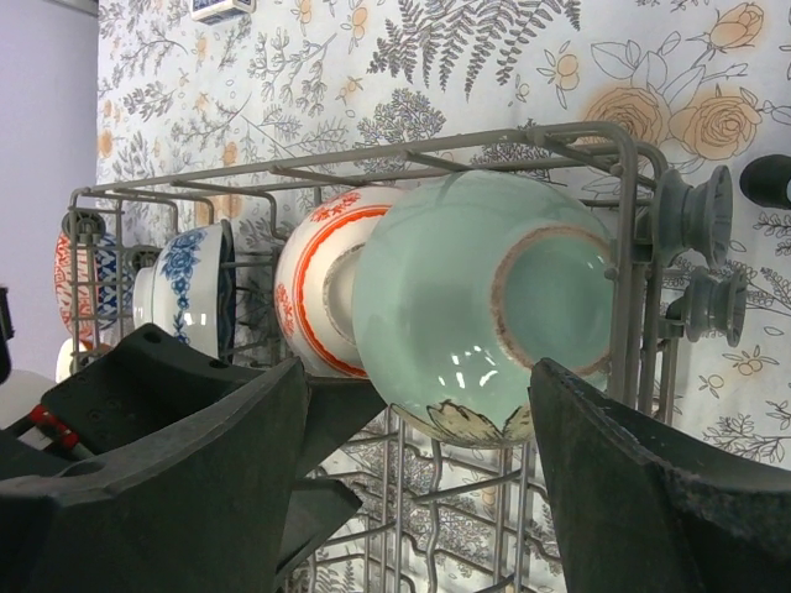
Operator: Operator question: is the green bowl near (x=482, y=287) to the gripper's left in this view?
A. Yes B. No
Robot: B.
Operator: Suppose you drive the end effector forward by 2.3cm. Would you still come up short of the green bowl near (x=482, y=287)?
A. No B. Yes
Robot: B.
